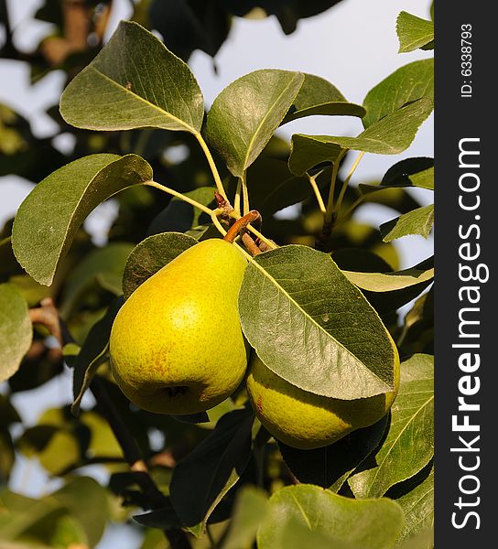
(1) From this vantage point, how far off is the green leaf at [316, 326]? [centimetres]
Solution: 57.3 centimetres.
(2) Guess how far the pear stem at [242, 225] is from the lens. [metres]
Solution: 0.616 metres.
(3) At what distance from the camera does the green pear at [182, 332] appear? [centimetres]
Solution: 54.5 centimetres.
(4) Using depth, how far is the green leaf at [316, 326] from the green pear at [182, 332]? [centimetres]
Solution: 6.4 centimetres.
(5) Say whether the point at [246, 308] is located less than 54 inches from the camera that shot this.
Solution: Yes.
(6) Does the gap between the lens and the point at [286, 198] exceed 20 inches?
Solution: Yes.
